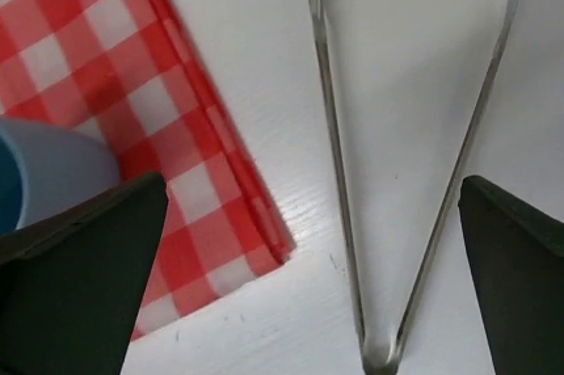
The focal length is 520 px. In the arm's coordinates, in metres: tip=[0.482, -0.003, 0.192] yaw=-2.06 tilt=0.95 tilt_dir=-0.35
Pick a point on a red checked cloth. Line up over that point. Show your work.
Red checked cloth: pixel (49, 22)
Where the gripper would land: (373, 170)
Gap right in the image ≈ -0.219 m
Gap up in the image ≈ 0.097 m
Image right, in the arm's axes = (cos(yaw), sin(yaw)) = (cos(-2.06), sin(-2.06)) = (-0.470, -0.883)
Image up, in the arm's axes = (-sin(yaw), cos(yaw)) = (0.883, -0.470)
Move = gap right × image right + gap up × image up = -0.219 × (-0.470, -0.883) + 0.097 × (0.883, -0.470) = (0.189, 0.148) m
Goal = tip + move = (0.482, -0.003) + (0.189, 0.148) = (0.671, 0.145) m
Length of the move = √(0.189² + 0.148²) = 0.240 m
Lined up already (within 0.02 m)? 0.240 ≥ 0.02, so no
